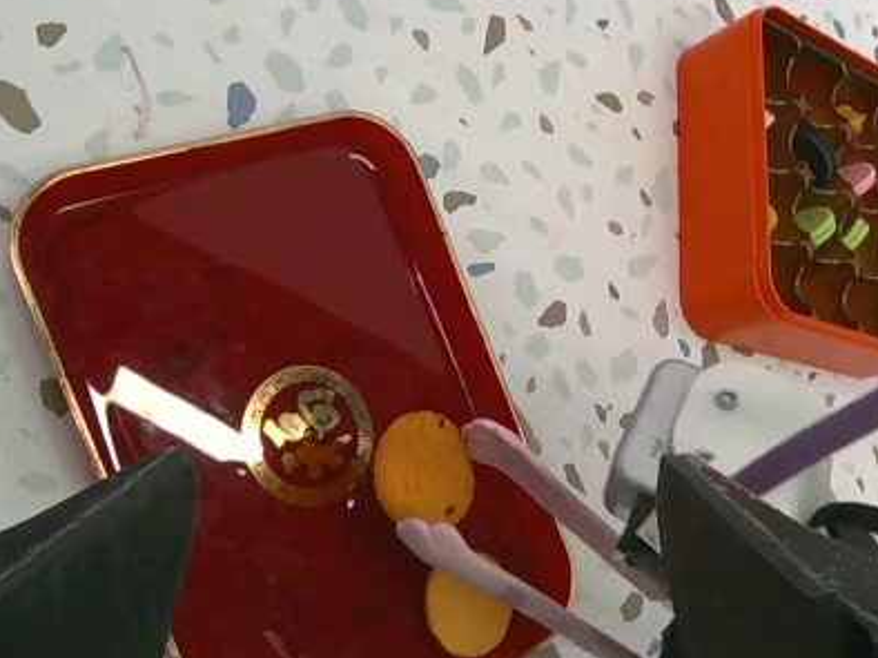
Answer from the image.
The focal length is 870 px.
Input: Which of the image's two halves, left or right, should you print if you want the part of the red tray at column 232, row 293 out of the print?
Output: right
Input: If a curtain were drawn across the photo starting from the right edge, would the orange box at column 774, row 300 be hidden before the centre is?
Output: yes
